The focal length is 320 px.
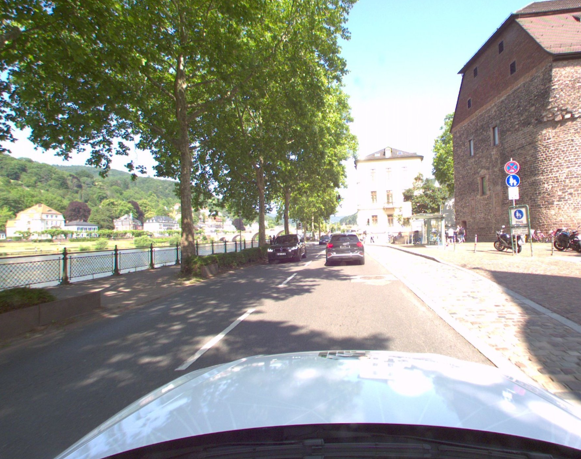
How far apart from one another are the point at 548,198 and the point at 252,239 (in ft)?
90.2

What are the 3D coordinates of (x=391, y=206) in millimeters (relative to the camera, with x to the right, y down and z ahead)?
(17168, -3733, 51430)

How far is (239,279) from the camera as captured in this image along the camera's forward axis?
12.5 m

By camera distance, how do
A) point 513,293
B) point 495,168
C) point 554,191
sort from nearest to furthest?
point 513,293 → point 554,191 → point 495,168

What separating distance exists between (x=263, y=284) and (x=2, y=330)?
5695mm

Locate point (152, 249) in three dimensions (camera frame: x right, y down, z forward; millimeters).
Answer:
(-6883, 1020, 17599)

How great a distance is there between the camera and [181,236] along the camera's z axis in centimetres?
1449

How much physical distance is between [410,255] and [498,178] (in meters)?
19.4

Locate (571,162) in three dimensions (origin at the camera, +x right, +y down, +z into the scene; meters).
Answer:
(21.44, -5.03, 21.22)

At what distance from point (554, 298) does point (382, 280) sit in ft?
14.9

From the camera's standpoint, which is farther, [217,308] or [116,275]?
[116,275]

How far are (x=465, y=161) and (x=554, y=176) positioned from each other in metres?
13.8

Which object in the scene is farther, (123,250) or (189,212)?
(123,250)

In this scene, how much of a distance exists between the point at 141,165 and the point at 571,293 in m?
19.4

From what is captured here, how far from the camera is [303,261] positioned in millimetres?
18167

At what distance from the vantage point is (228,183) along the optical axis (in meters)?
32.7

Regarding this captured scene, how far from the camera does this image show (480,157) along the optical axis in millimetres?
32136

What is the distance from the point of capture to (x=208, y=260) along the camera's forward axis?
46.6 ft

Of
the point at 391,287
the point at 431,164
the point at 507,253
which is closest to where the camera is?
the point at 391,287

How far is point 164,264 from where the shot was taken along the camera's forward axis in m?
18.9

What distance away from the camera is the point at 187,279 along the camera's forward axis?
1309cm

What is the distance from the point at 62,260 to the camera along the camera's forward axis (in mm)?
12499
